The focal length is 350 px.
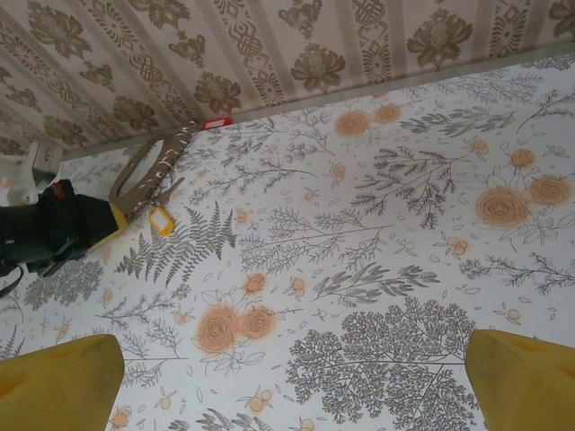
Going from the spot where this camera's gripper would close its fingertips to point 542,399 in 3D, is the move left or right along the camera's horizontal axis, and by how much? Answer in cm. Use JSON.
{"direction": "right", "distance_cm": 4.8}

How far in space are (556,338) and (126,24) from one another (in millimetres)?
512

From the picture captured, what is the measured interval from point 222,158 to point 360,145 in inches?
6.90

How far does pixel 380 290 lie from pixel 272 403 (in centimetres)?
13.1

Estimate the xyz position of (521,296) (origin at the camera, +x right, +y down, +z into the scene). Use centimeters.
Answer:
(17.9, 6.3, 26.9)

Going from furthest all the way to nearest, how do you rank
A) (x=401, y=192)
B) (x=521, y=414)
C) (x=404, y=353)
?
(x=401, y=192) > (x=404, y=353) > (x=521, y=414)

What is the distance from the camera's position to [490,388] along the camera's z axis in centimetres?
8.4

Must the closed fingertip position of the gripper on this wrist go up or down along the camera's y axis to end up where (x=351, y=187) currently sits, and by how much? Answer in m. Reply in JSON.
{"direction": "up", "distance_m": 0.065}

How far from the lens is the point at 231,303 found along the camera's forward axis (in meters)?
0.346

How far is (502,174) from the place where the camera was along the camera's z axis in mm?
321

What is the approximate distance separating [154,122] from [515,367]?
55.6 cm

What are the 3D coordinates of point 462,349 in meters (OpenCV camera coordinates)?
(0.131, 0.103, 0.265)

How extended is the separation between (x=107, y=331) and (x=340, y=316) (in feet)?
0.833

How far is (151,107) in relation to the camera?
50.9 centimetres

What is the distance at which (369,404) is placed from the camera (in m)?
0.267

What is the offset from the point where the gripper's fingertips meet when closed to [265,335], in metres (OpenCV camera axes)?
(-0.024, 0.074, 0.226)

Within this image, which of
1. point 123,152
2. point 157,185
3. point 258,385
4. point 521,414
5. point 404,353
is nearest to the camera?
point 521,414

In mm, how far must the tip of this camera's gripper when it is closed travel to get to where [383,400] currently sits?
214

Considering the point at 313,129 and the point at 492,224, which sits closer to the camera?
the point at 492,224

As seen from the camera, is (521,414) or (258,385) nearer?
(521,414)

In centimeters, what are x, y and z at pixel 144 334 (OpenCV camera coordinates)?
(-15.1, 12.3, 36.0)

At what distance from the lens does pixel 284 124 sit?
17.41 inches

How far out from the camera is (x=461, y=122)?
0.362m

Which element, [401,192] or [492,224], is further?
[401,192]

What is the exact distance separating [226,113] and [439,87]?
0.286 meters

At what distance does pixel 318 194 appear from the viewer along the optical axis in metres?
0.375

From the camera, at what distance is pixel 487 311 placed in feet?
0.892
